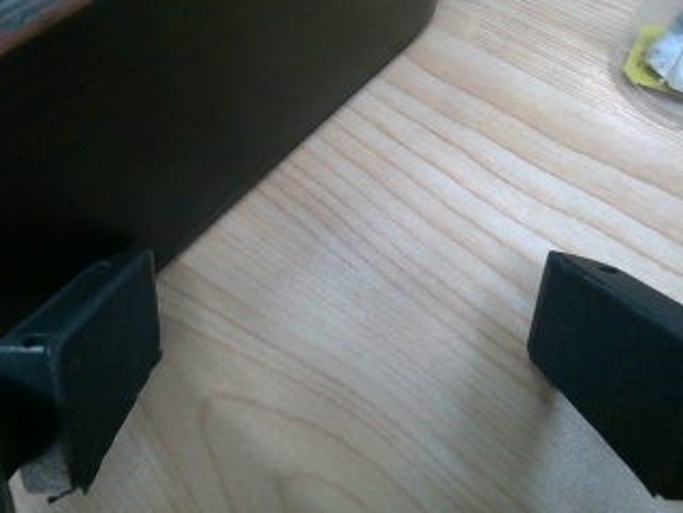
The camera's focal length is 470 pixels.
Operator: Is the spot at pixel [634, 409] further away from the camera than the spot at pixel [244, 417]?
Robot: Nope.
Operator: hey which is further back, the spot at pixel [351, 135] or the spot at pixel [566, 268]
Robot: The spot at pixel [351, 135].
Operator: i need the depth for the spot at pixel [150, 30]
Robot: Approximately 2.5 inches.
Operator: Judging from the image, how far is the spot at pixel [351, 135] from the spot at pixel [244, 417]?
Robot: Approximately 3.1 inches.
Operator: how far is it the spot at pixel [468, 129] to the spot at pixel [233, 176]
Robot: Approximately 2.7 inches.
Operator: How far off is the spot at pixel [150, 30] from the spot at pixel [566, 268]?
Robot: Approximately 3.0 inches.
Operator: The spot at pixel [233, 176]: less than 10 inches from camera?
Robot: Yep.
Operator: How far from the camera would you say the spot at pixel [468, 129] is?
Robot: Approximately 5.3 inches.
